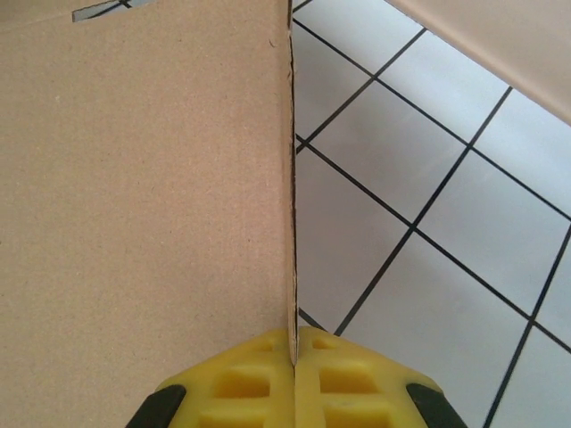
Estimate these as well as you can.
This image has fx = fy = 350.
Between the spot at pixel (53, 160) and the spot at pixel (484, 19), which is at greater depth?
(a) the spot at pixel (53, 160) (b) the spot at pixel (484, 19)
Answer: (b)
Relative to the spot at pixel (77, 293), how far back does the spot at pixel (333, 325) sit?
(a) 172 millimetres (b) 81 millimetres
Answer: (b)
Tell me how far it is between the spot at pixel (368, 171) and the spot at pixel (77, 293).
(a) 96 millimetres (b) 203 millimetres
Answer: (b)
